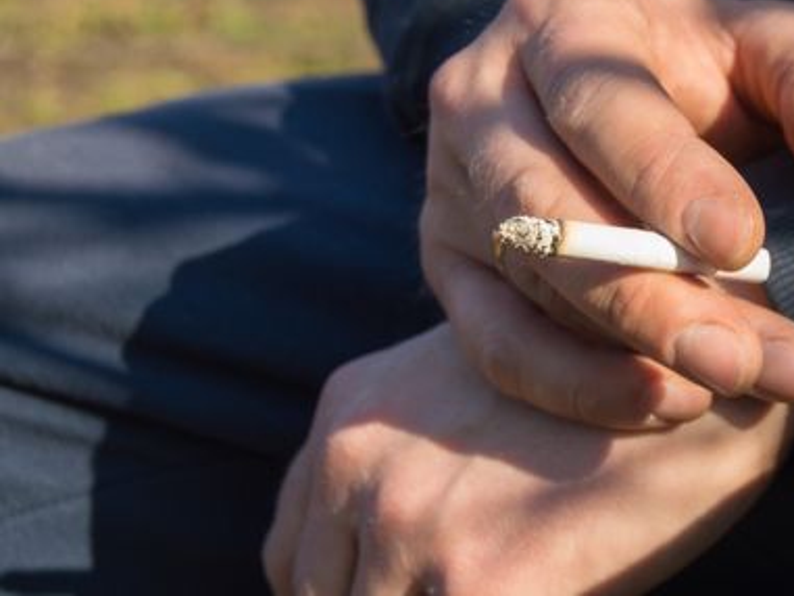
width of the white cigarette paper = 0.8 cm
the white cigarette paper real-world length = 6.3 cm
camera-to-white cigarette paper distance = 53.9 cm
